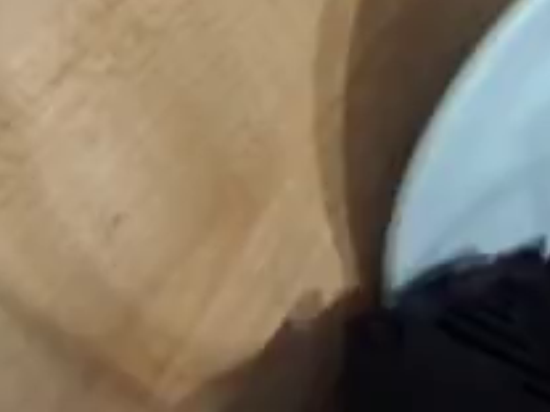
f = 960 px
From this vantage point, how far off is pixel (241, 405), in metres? 0.146 m or so.
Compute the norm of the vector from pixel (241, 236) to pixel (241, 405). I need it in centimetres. The distance is about 2.6 cm.
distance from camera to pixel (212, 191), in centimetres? I'd say 13.7 cm.
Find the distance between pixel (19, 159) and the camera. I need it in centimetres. 10.8 cm.
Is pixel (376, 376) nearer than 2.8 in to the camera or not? No
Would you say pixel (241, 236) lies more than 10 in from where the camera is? No
